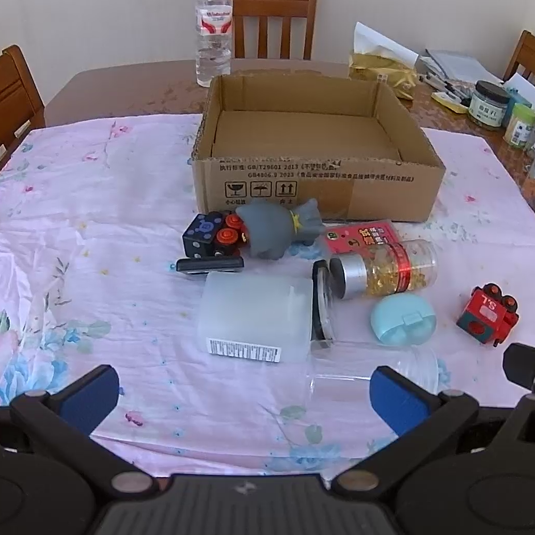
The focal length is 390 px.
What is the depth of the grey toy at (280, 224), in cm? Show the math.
True size ≈ 6.8 cm
Opposite edges: (247, 236), (319, 212)
Size in pixels = √((319 - 247)² + (236 - 212)²) = 76 px
Distance = focal length · true size / size in pixels = 390 · 6.8 / 76 = 34.9 cm
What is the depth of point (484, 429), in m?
0.080
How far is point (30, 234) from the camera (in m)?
0.379
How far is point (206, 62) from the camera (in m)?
0.597
